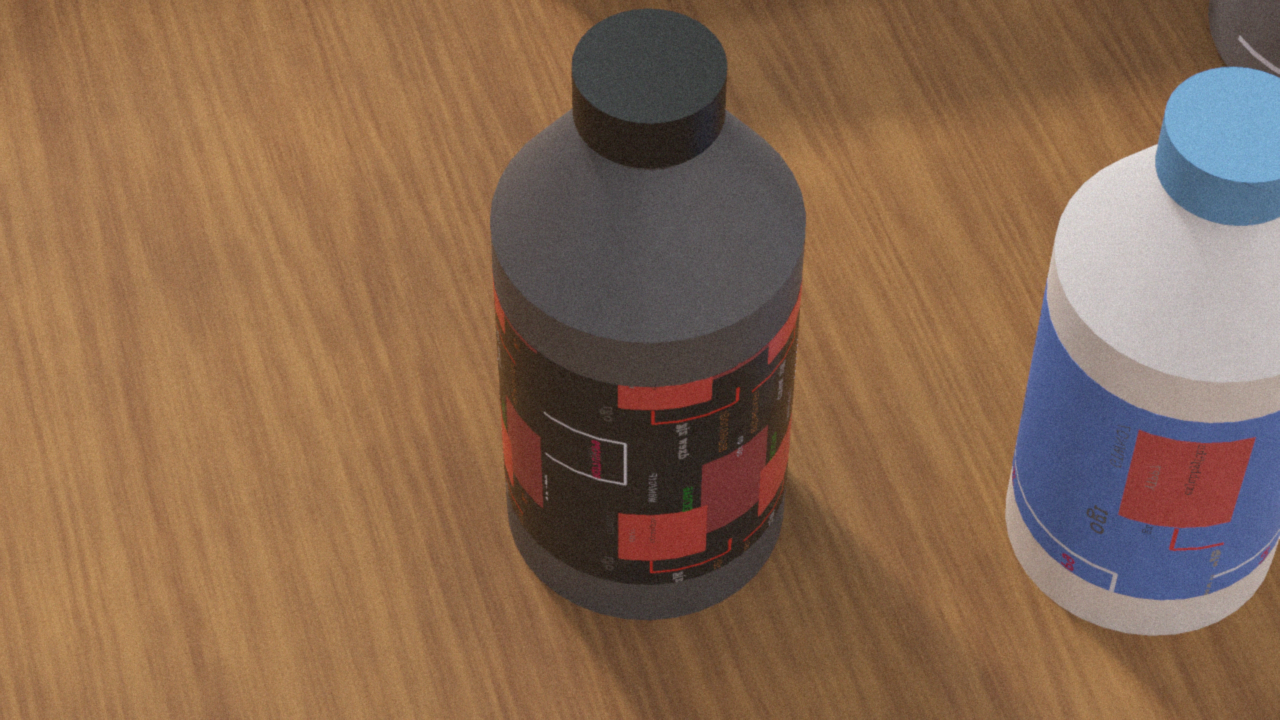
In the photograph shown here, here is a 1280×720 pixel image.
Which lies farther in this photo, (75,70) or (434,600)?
(75,70)

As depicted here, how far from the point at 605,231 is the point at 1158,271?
110 millimetres

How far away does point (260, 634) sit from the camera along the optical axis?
643mm

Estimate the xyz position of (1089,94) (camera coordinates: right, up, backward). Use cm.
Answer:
(11.7, 6.9, -74.3)

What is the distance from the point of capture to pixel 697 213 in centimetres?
55.6

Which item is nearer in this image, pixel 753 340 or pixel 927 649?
pixel 753 340

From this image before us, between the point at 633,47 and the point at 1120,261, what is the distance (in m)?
0.108

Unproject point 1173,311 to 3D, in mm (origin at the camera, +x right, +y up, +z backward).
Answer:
(106, 10, -564)

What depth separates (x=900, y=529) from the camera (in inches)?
26.01

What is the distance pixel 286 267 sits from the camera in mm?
707

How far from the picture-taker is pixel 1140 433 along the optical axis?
1.923ft

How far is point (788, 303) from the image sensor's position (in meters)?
0.581

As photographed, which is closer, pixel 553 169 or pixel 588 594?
pixel 553 169

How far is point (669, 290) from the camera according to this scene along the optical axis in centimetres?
55.9

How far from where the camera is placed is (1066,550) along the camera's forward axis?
24.86 inches

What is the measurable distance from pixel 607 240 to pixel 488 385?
13.5cm

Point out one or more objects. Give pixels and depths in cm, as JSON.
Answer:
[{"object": "bottle", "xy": [1161, 374], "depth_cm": 56.9}]

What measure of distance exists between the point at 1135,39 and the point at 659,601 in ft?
0.726
